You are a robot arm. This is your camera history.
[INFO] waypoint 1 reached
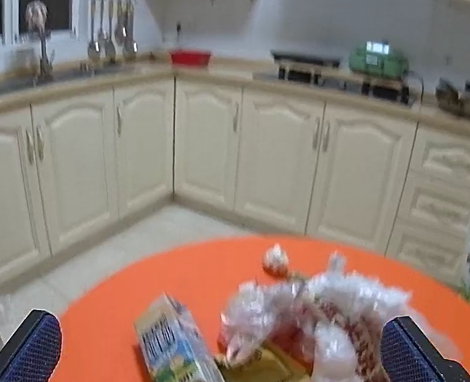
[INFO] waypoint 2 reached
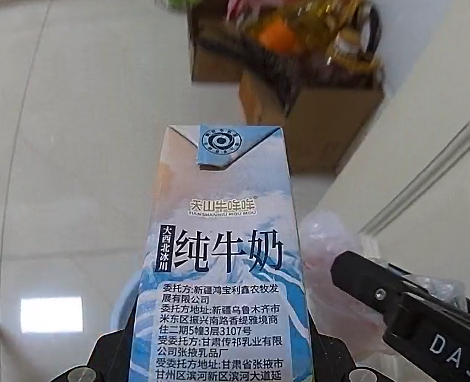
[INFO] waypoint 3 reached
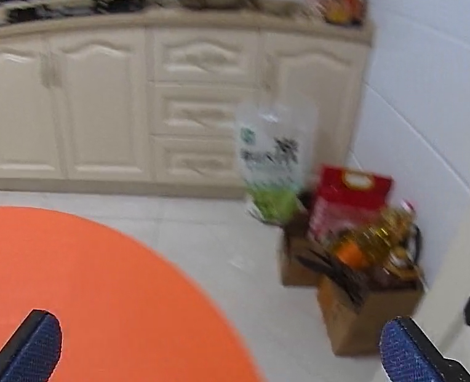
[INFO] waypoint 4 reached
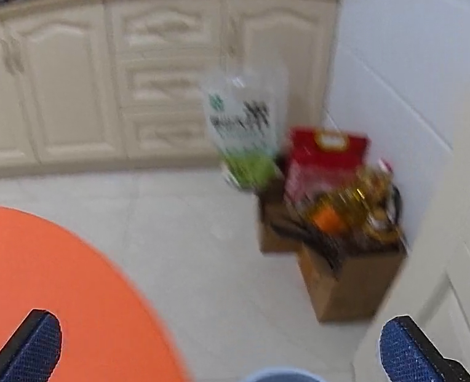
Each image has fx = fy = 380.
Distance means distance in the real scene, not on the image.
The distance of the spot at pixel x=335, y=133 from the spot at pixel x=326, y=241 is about 37 centimetres.
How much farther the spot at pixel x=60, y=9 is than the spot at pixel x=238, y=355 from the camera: 22 centimetres.
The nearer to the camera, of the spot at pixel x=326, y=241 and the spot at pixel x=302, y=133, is the spot at pixel x=326, y=241.
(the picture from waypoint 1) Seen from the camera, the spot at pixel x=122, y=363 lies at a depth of 50 centimetres.
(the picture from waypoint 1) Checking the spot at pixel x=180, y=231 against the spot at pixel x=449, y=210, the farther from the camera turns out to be the spot at pixel x=180, y=231.
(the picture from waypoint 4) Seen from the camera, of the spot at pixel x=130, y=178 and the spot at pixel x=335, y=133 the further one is the spot at pixel x=130, y=178.
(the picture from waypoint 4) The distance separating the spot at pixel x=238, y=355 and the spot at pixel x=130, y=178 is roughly 92 centimetres.
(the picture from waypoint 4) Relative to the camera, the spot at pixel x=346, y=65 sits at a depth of 132 centimetres.
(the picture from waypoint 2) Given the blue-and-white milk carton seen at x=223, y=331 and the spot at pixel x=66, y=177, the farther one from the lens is the spot at pixel x=66, y=177.
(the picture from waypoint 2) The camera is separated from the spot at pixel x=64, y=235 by 82 centimetres.
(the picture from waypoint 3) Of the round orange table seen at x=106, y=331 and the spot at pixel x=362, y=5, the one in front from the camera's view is the round orange table seen at x=106, y=331.
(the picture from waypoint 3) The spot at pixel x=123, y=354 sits 30 centimetres from the camera.
